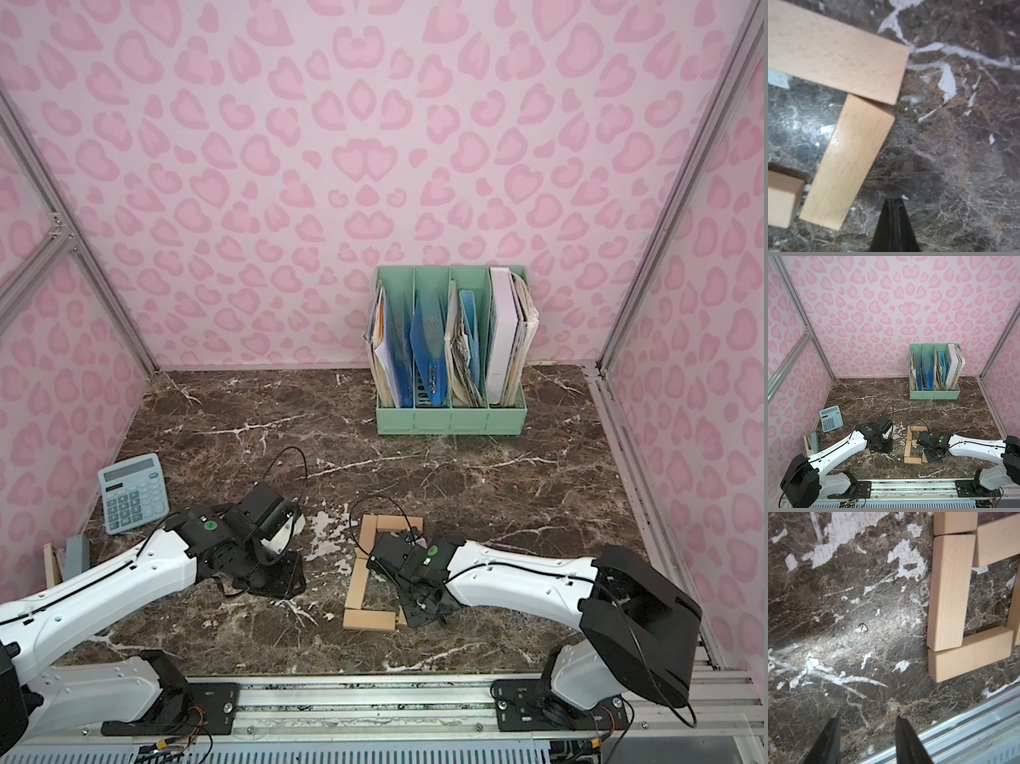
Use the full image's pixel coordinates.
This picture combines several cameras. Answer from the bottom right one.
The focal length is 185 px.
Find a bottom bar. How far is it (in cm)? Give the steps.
Pixel: (971, 656)
Edges: (966, 637), (976, 668)
Span in the image = sqrt((976 - 966)^2 + (668 - 637)^2) = 33 px
Real span: about 3.3 cm
Depth = focal length * real span / span in the image = 185 * 3.3 / 33 = 18.5 cm
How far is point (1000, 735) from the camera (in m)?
0.254
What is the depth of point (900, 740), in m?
0.083
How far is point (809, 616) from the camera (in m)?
0.140
